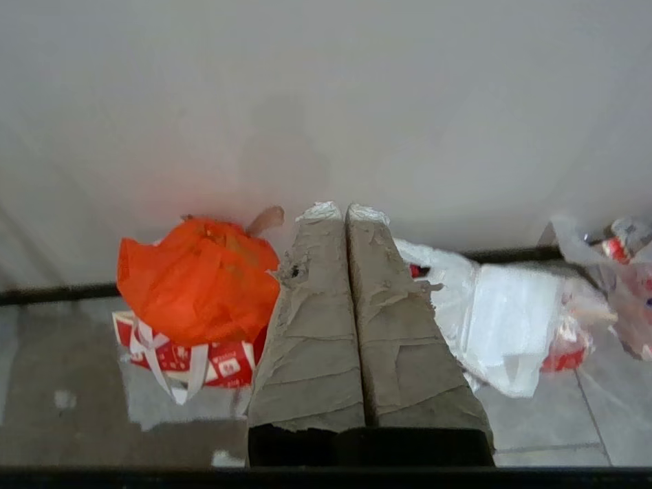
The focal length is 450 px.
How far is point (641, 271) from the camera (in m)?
0.739
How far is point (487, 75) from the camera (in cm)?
54.2
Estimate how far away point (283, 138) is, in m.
0.612
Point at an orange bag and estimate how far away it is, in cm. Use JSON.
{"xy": [197, 285], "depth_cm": 62.6}
